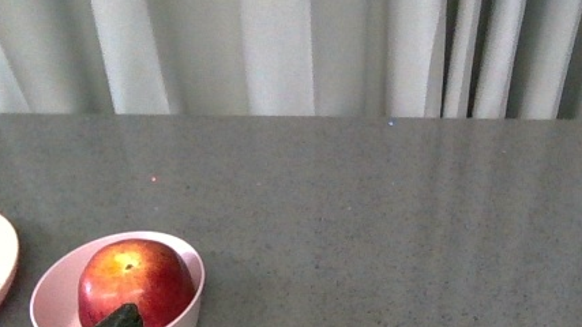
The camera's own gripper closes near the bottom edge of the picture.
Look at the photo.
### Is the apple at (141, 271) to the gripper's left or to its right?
left

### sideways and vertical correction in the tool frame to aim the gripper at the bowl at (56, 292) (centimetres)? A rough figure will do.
21 to the left, then 19 down

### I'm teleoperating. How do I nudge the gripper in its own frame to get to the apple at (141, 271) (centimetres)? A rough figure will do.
13 to the left, then 15 down, then 21 forward

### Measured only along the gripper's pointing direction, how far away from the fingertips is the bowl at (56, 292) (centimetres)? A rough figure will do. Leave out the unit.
24

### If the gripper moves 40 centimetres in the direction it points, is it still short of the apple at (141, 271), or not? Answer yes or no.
No

